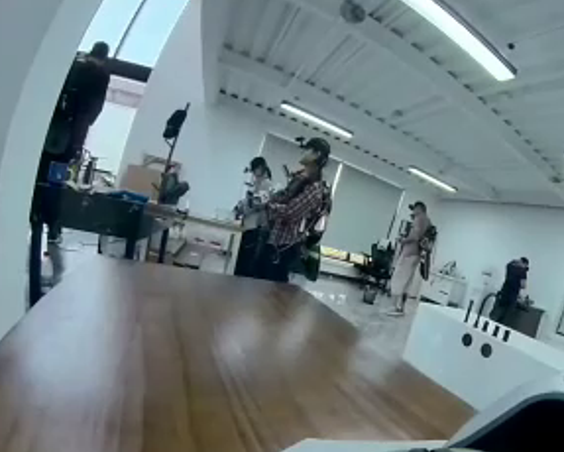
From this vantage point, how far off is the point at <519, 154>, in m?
I'd estimate 2.850 m.
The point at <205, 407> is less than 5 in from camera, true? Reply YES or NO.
NO
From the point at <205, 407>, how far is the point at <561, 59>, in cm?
I get 297.3 cm.
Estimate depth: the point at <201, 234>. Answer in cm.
It's 586.0 cm away.
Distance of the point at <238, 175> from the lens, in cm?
The point at <238, 175> sits about 585.0 cm away.
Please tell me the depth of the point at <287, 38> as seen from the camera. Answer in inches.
The camera is 134.3 in from the point at <287, 38>.
